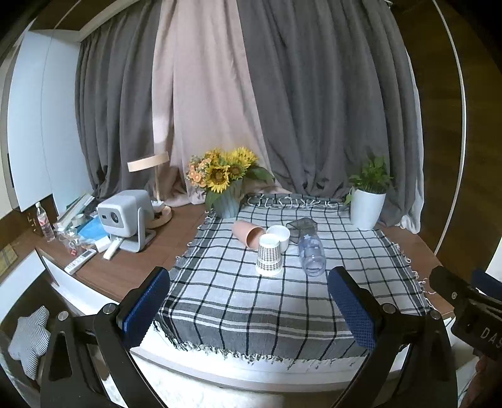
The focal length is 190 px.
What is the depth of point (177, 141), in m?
0.784
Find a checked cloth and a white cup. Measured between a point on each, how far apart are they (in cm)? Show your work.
Checked cloth: pixel (218, 303), depth ≈ 39.4 cm
White cup: pixel (278, 228), depth ≈ 55.6 cm
Gap across the image ≈ 21.9 cm
Depth gap = 55.6 - 39.4 = 16.2 cm
Total distance = √(gap across the image² + depth gap²) = √(21.9² + 16.2²) = 27.2 cm
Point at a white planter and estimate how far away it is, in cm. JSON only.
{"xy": [366, 206], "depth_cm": 59.0}
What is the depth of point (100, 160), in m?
0.873
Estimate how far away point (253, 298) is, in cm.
40.5
